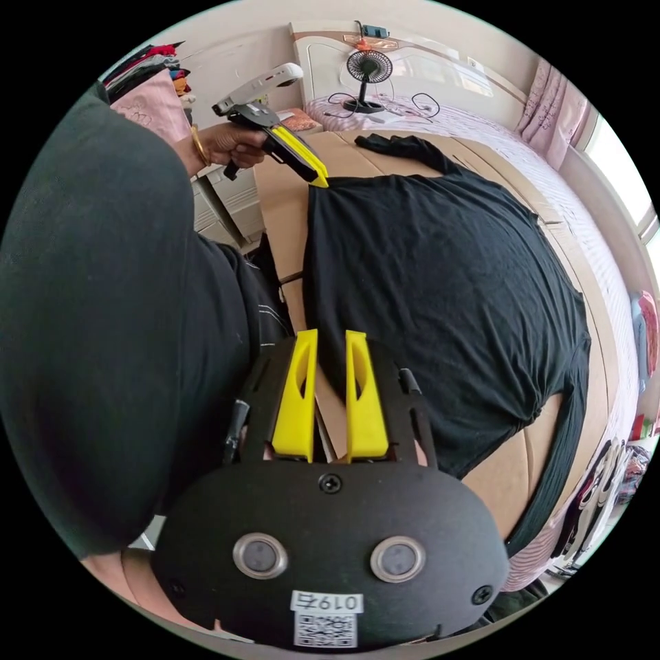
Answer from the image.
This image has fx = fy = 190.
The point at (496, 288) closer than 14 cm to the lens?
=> No
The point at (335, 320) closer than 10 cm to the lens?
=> No
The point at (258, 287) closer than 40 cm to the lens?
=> Yes
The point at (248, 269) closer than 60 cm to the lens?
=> Yes
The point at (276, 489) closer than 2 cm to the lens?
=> No
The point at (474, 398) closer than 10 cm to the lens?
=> No
